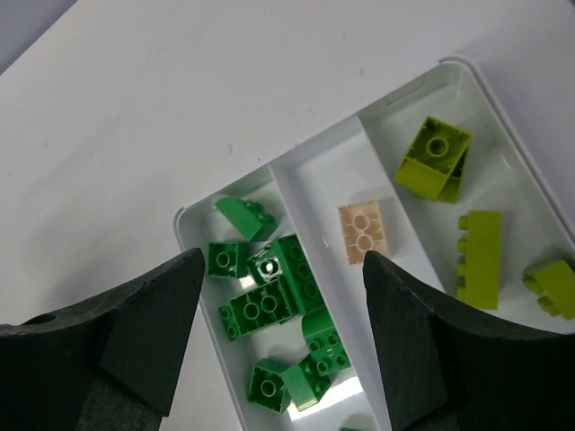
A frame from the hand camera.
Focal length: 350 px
In this picture, the yellow-green lego near (478, 268) is left of the gripper or right?
right
Does aligning the hand with the shallow white rectangular plastic tray near (346, 165) involve moving right?
yes
Would the gripper still be short of the shallow white rectangular plastic tray near (346, 165) after advancing 0.11 m in the direction it points?
yes
how far forward along the approach axis is the yellow-green lego near (478, 268) relative to the finger tips
(Unit: m)
0.039 m
